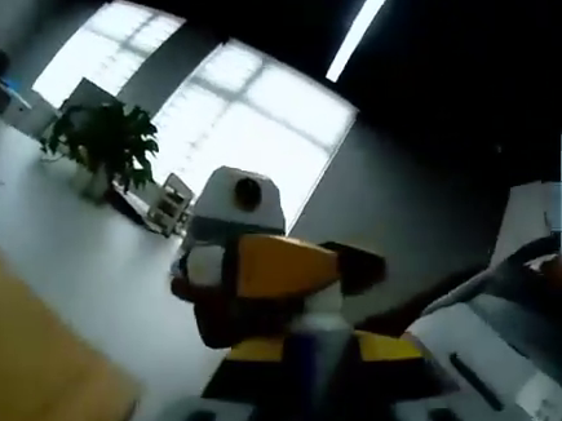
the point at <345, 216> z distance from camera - 2.702 m
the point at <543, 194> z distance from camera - 2.072 m
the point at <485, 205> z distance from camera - 2.821 m
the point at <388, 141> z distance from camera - 2.881 m
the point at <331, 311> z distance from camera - 0.106 m
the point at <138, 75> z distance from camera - 2.700 m
